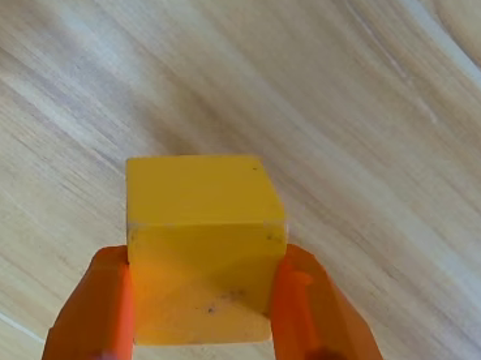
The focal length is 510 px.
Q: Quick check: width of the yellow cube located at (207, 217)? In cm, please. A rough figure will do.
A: ~4 cm.
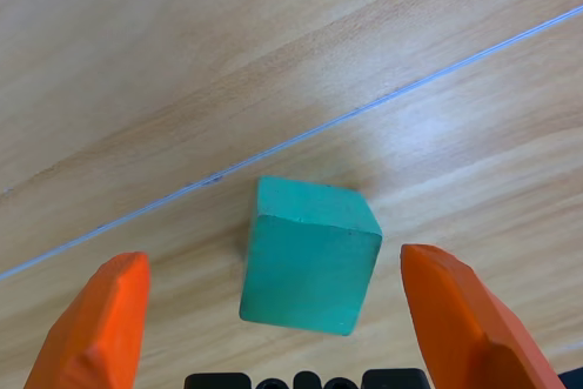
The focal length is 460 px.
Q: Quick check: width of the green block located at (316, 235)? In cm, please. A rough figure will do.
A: ~4 cm.
